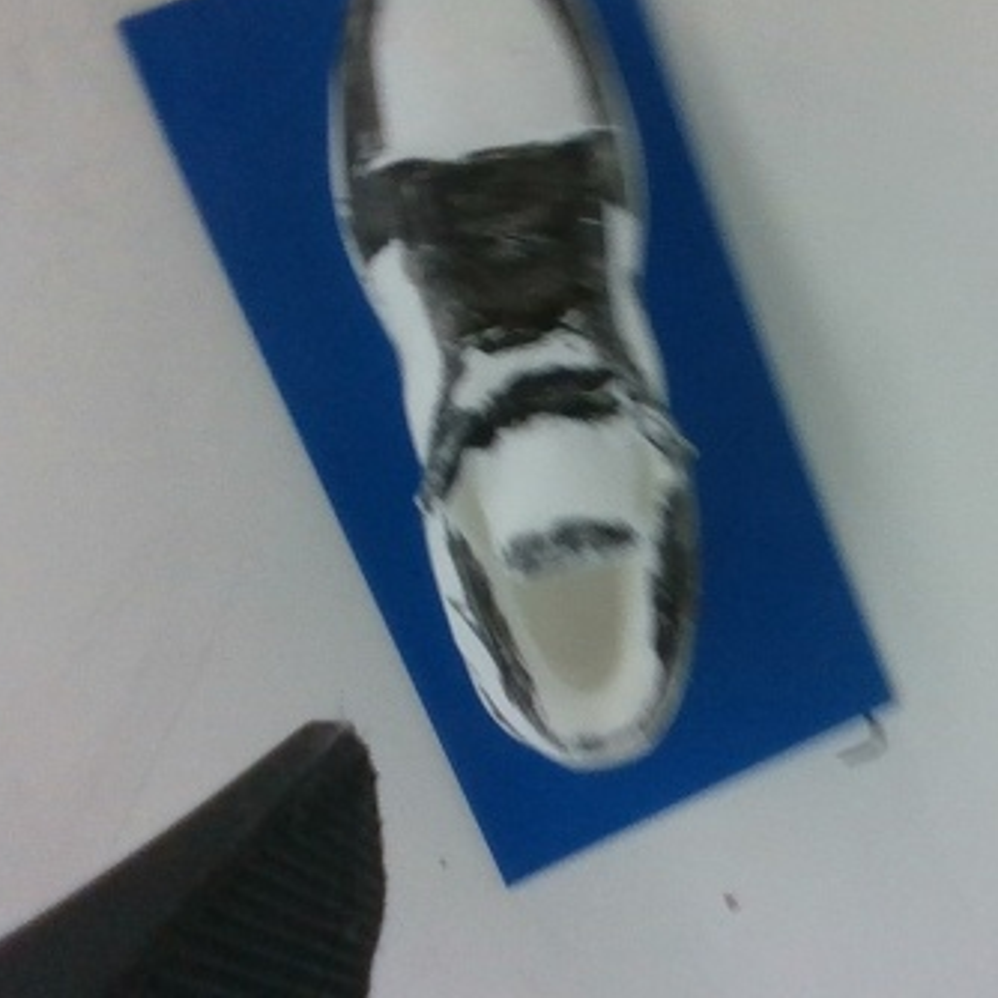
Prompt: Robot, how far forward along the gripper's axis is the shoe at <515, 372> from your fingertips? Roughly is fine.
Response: Around 10 cm.

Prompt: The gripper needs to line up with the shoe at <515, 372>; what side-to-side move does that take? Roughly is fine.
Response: 4 cm left.

